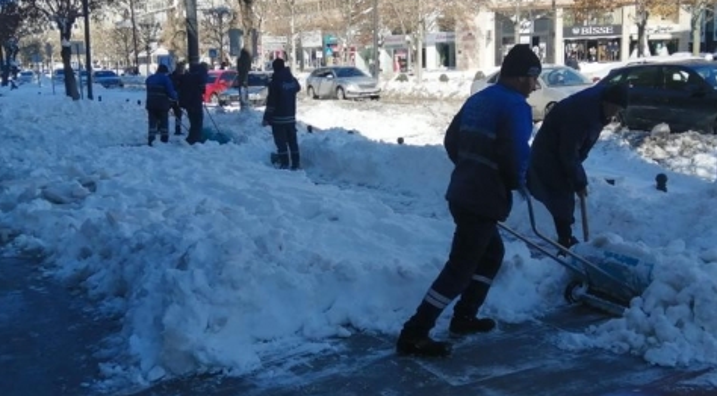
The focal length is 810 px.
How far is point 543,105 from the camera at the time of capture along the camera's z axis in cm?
1925

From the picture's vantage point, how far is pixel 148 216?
24.3 feet

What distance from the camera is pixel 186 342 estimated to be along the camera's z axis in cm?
456

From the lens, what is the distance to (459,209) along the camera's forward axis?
4.53 meters

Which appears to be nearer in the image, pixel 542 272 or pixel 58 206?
pixel 542 272

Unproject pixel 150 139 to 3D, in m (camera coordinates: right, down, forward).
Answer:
(-4.13, -1.16, 16.13)

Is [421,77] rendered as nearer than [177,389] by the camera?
No

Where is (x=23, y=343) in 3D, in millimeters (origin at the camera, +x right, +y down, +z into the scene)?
(-2084, 908, 5097)

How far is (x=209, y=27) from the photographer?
58276mm

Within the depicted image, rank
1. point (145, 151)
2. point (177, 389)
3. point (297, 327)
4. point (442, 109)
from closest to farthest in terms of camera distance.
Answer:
point (177, 389)
point (297, 327)
point (145, 151)
point (442, 109)

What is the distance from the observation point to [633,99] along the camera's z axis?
1532 cm

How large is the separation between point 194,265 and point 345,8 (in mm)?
55555

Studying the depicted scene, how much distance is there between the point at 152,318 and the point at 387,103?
979 inches

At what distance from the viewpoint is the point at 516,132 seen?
14.3 feet

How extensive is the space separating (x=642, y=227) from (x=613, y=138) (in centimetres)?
716

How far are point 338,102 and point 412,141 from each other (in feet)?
44.4

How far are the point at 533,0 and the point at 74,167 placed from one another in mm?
46247

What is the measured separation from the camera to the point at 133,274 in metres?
5.87

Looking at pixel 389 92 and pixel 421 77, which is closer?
pixel 389 92

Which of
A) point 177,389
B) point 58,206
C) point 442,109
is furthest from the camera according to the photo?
point 442,109

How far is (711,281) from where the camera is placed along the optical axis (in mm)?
4629

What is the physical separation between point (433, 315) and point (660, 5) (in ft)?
129

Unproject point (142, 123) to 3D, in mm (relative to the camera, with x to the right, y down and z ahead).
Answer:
(-5734, -1996, 21605)
